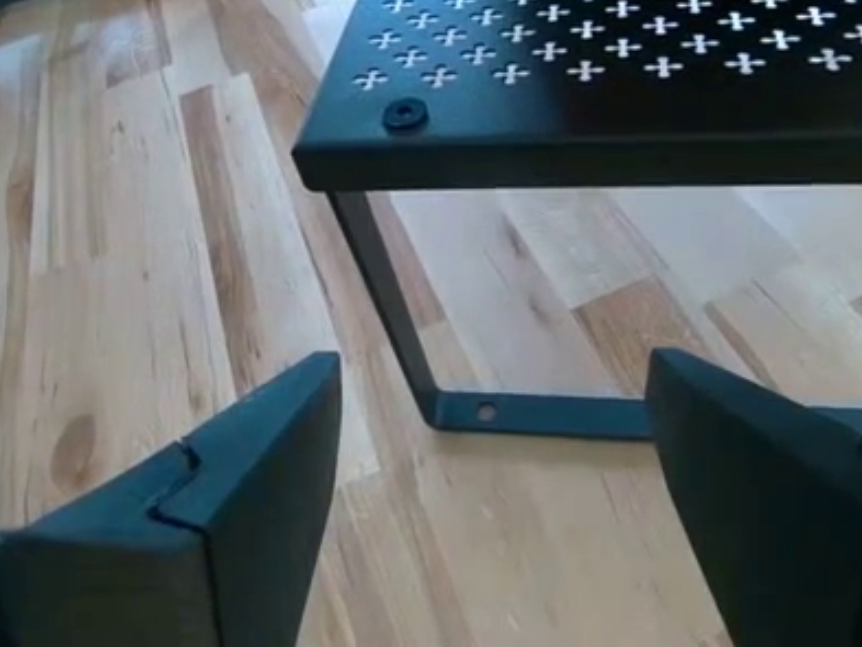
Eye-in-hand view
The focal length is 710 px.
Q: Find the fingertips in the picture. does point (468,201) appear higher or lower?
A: Point (468,201) is higher in the picture.
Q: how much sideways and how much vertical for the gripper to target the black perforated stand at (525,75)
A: Translate 0.008m right and 0.037m up.
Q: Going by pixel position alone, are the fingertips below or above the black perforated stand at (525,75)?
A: In the photo, the fingertips are below the black perforated stand at (525,75).
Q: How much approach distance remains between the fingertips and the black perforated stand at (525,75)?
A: About 0.062m along the axis.
